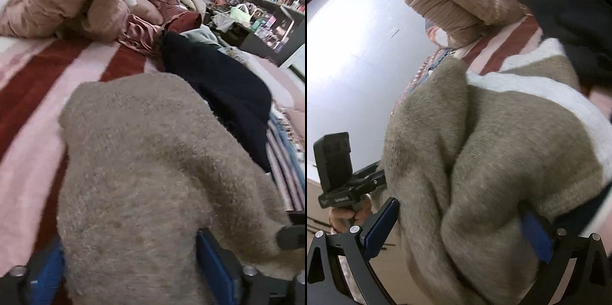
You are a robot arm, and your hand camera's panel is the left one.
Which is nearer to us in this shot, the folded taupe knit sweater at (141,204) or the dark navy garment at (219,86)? the folded taupe knit sweater
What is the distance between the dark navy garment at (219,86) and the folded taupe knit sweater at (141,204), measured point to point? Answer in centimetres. 32.9 centimeters
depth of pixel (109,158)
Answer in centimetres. 12.2 centimeters
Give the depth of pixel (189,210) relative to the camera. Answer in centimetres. 11.1 centimeters
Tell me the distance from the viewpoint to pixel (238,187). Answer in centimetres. 11.5 centimeters
